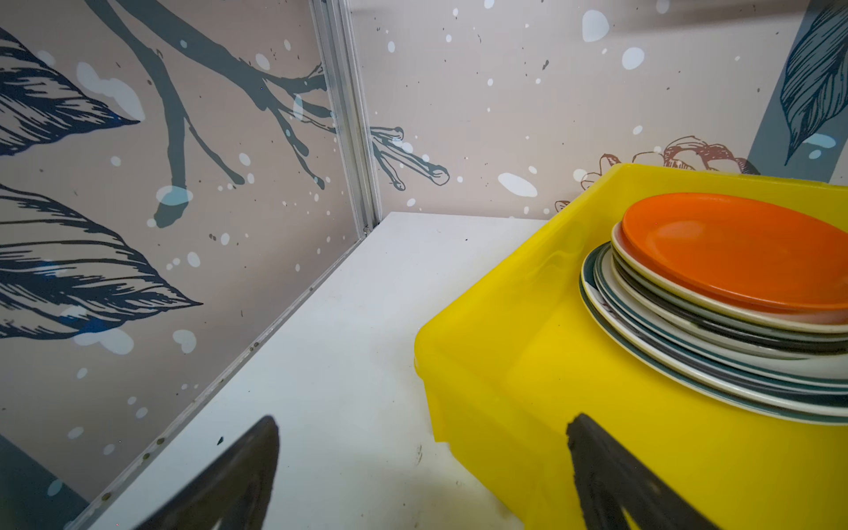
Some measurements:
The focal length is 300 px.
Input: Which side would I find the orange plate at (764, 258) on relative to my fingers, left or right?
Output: Should be right.
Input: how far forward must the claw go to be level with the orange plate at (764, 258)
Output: Still 138 millimetres.
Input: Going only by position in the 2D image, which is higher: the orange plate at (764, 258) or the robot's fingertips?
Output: The orange plate at (764, 258) is higher in the 2D image.
